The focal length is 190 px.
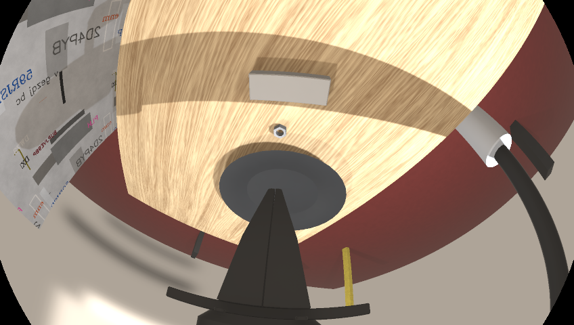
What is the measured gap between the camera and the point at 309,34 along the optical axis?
16.9cm

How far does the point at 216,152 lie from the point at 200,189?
0.404 ft

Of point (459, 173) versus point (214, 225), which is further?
point (459, 173)

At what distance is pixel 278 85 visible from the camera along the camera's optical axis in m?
0.196

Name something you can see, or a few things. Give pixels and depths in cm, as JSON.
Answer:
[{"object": "plate", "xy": [288, 173], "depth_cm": 30.4}, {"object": "nut", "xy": [279, 134], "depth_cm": 25.4}, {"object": "block", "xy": [289, 87], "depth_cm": 19.6}]

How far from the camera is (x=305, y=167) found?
0.283 meters

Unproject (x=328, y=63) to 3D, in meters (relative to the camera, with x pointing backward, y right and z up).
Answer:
(-0.189, 0.047, 0.111)

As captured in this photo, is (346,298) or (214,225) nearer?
(214,225)

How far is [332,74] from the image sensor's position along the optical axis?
19.8cm

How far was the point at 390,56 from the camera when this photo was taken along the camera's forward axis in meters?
0.172

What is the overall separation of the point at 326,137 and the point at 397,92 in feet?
0.381

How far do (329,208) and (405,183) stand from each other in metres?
1.588

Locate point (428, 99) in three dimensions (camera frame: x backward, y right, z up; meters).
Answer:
(-0.198, 0.194, 0.087)

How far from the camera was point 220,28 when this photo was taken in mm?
165

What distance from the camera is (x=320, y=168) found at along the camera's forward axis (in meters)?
0.276

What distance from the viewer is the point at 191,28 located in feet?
0.533

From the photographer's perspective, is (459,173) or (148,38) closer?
(148,38)

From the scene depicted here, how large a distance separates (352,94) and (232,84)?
149 millimetres
